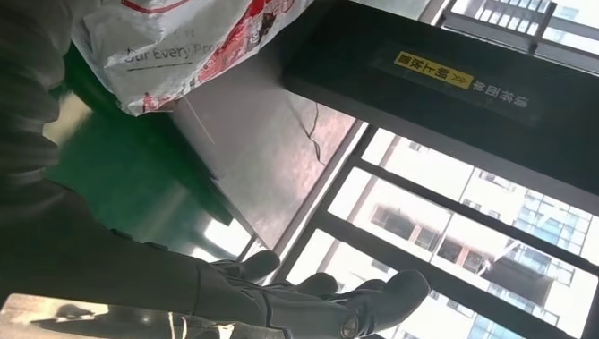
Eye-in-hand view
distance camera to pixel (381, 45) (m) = 0.413
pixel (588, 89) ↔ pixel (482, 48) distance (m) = 0.106
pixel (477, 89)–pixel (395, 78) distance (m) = 0.081
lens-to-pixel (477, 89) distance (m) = 0.368
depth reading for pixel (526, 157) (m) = 0.325
